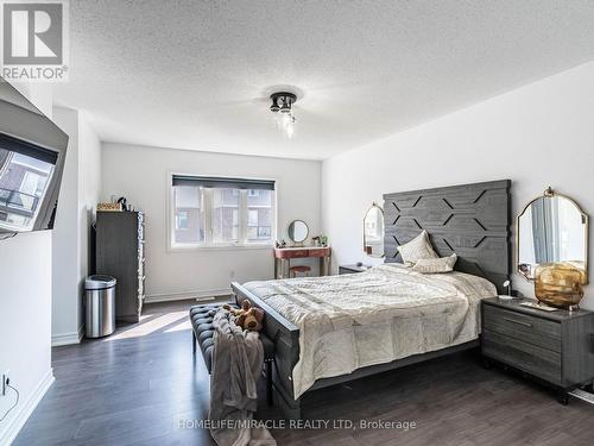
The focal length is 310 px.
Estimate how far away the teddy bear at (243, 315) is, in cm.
243.4
